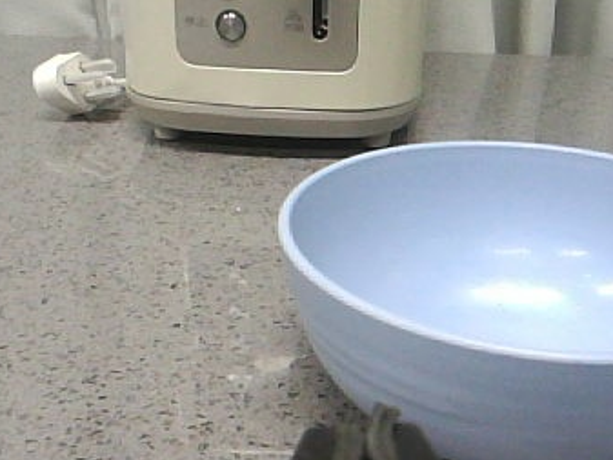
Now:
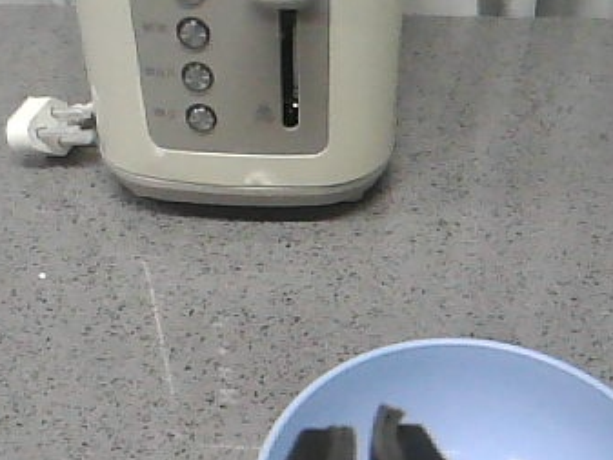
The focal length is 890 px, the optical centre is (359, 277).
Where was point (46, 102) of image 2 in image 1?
[75, 56]
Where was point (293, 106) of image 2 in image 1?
[323, 14]
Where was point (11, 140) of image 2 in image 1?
[38, 87]
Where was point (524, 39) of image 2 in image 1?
[543, 66]
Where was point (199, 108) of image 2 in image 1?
[229, 14]
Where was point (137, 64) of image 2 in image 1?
out of view
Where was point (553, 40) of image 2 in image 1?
[571, 68]
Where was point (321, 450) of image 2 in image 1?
on the gripper
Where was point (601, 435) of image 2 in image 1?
out of view
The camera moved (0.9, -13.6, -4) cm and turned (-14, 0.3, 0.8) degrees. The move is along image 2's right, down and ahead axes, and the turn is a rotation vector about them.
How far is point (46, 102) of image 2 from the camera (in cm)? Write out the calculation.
Same point in image 1: (75, 56)
Lens distortion: small
Without the rotation = (75, 56) rotated by (14, -0.3, -0.8) degrees = (37, -191)
Shift in y = -191 - 102 = -293 px
Pixels from centre = -191 - 277 = -468 px
Depth = (focal length * move down - pixels from centre * move ahead) / shift = (890 * (-13.6) - (-468) * (-4)) / (-293) = (-12104 - 1872) / (-293) = -13976 / (-293) = 47.7 cm
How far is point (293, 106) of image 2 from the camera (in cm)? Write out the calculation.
Same point in image 1: (323, 14)
Lens distortion: small
Without the rotation = (323, 14) rotated by (14, -0.3, -0.8) degrees = (308, -246)
Shift in y = -246 - 106 = -352 px
Pixels from centre = -246 - 277 = -523 px
Depth = (focal length * move down - pixels from centre * move ahead) / shift = (890 * (-13.6) - (-523) * (-4)) / (-352) = (-12104 - 2092) / (-352) = -14196 / (-352) = 40.3 cm
